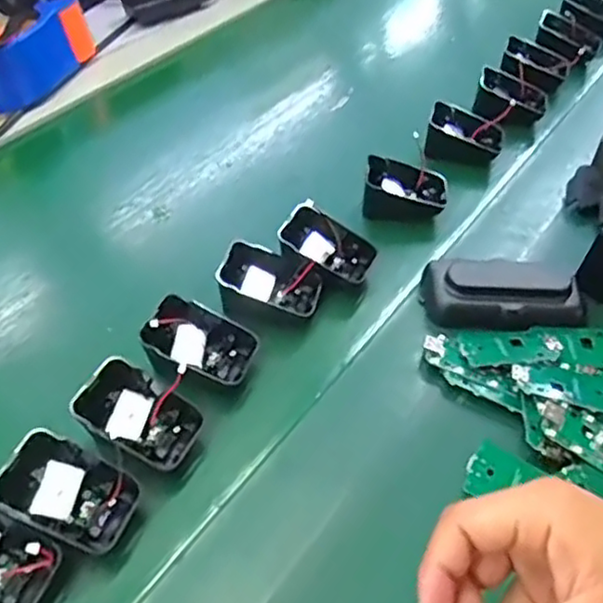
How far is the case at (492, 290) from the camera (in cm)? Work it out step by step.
Opposite edges: (419, 294), (579, 294)
Actual span ≈ 10.9 cm
Span in the image = 579 − 419 = 160 px
Focal length ≈ 670 px
Distance from the camera = focal length × actual span ÷ span in the image = 670 × 10.9 ÷ 160 = 45.6 cm
